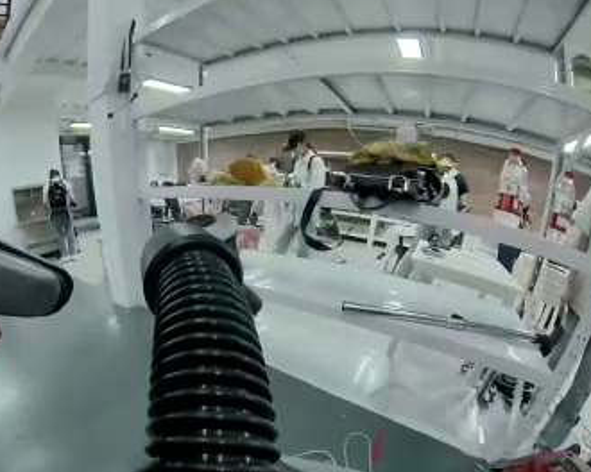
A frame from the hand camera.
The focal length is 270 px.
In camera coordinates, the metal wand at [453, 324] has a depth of 35.0 inches.
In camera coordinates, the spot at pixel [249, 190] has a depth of 42.4 inches.
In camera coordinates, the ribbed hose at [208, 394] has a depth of 2.5 inches.
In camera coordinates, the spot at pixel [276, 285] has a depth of 44.8 inches.
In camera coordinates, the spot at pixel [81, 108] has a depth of 170.9 inches.
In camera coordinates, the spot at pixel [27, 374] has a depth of 28.0 inches.
